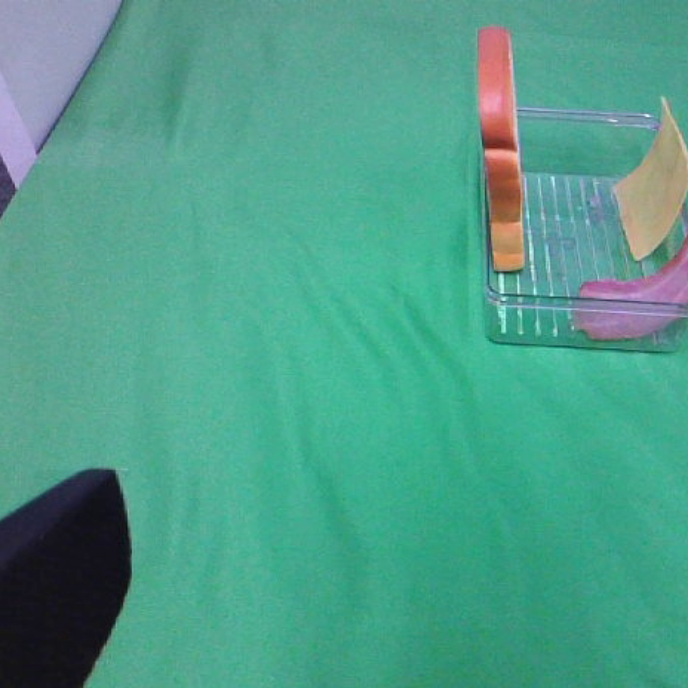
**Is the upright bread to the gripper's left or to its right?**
Right.

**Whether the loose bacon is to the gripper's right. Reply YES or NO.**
YES.

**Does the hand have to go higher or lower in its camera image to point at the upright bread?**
Up.

